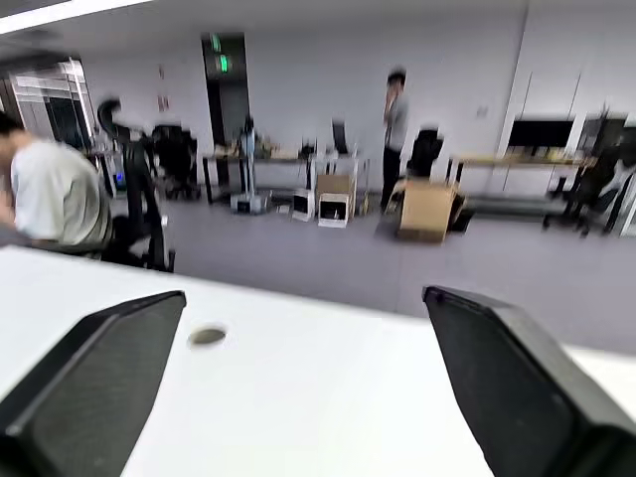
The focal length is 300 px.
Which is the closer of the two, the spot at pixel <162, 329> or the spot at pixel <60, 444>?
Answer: the spot at pixel <60, 444>
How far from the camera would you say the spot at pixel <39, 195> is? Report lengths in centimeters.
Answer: ~99.2 centimeters
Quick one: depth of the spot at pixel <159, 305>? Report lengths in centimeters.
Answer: ~8.7 centimeters
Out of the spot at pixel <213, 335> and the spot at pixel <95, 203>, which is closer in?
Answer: the spot at pixel <213, 335>
